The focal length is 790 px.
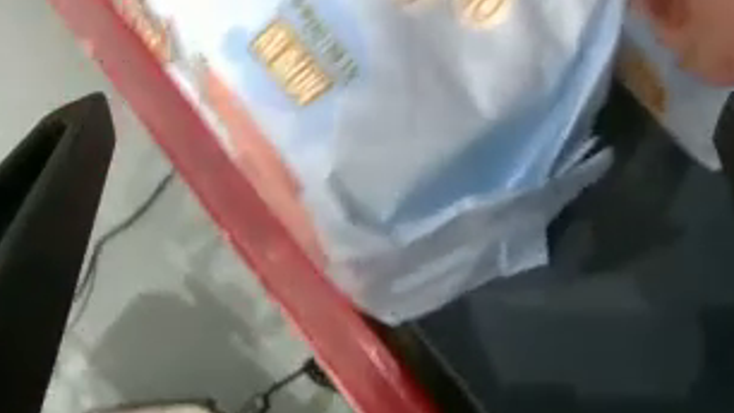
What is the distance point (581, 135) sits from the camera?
0.128m

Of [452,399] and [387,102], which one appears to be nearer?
[387,102]

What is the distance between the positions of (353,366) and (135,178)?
105.8 centimetres

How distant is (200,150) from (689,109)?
0.147 m

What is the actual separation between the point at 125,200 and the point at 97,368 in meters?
0.256

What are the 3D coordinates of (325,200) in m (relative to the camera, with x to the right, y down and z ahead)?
(-0.007, -0.001, 0.129)

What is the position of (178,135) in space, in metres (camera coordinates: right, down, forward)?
(-0.063, -0.024, 0.260)

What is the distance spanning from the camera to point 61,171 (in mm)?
100

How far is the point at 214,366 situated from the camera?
1.149 m

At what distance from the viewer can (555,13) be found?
12.8cm

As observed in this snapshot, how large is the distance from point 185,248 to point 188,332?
0.125 m

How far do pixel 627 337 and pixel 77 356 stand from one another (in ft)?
3.674

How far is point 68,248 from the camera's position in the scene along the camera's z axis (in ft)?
0.340

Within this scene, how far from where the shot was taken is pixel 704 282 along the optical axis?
0.218 meters

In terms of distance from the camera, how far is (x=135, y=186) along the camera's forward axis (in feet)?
4.009

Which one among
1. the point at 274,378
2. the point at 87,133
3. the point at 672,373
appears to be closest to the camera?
the point at 87,133

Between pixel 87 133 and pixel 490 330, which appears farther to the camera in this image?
pixel 490 330

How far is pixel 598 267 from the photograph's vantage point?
0.222 meters

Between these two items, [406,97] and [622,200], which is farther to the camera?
[622,200]

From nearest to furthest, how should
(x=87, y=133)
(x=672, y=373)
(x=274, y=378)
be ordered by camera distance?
(x=87, y=133) → (x=672, y=373) → (x=274, y=378)

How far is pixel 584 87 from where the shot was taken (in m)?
0.125

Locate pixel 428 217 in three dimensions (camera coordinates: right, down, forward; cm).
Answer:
(1.0, 0.2, 12.9)

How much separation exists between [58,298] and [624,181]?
0.171m
